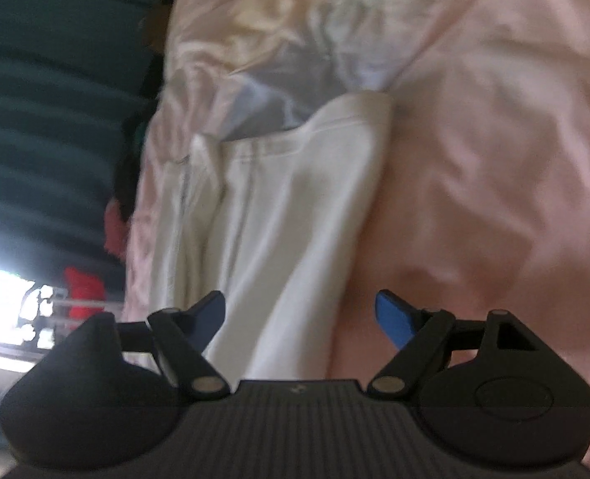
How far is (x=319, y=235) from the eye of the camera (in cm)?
18.8

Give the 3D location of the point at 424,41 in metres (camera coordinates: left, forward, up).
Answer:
(-0.094, 0.178, 0.144)

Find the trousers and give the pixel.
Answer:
[286,214]

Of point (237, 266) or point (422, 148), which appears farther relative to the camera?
point (237, 266)

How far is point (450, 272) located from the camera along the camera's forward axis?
0.445 feet

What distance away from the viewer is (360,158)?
0.171 meters

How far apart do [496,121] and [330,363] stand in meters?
0.167

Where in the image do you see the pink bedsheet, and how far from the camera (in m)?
(501, 172), 0.125 m

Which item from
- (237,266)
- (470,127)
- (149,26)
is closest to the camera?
(470,127)

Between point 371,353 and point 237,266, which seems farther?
point 237,266

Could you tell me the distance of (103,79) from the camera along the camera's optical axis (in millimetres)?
1297

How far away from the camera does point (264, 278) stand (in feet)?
0.784

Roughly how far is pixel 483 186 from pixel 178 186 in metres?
0.435

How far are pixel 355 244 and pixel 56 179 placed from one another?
179.1 centimetres

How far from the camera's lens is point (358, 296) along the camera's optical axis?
0.167m

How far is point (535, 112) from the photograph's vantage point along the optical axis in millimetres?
113

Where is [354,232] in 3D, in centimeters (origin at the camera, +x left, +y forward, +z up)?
(-3.2, 16.7, 0.4)

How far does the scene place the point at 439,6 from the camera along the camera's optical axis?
0.543 ft

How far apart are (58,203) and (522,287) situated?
189.2 cm
